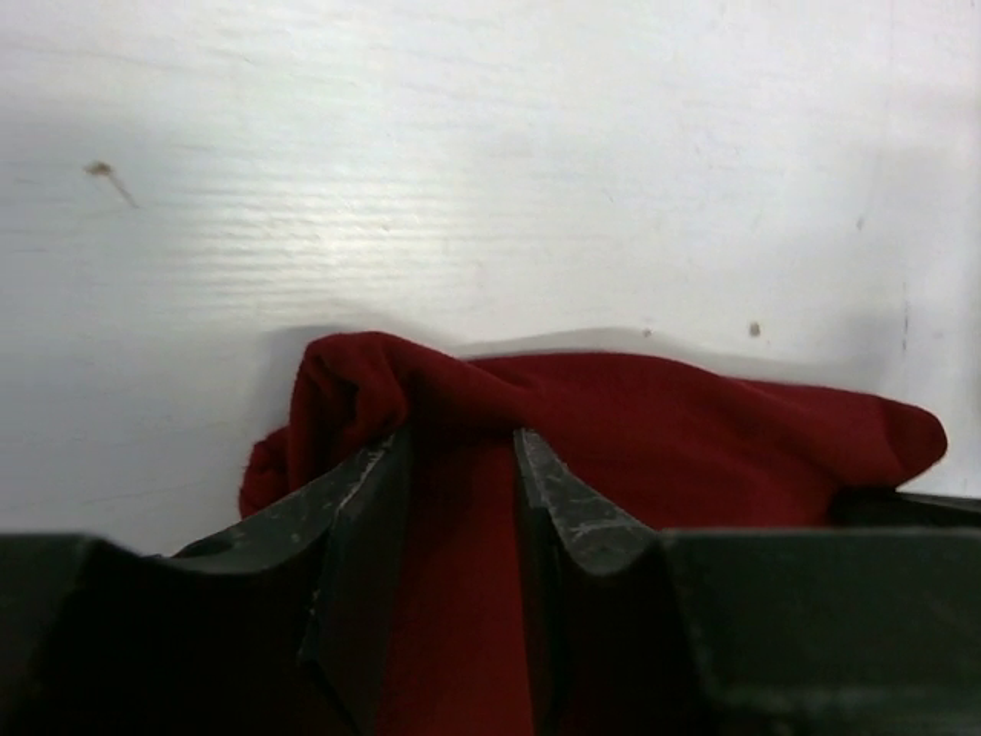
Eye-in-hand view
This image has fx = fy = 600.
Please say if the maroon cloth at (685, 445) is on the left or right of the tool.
Right, that's it.

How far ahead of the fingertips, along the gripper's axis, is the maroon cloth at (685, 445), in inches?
Approximately 0.9 in.

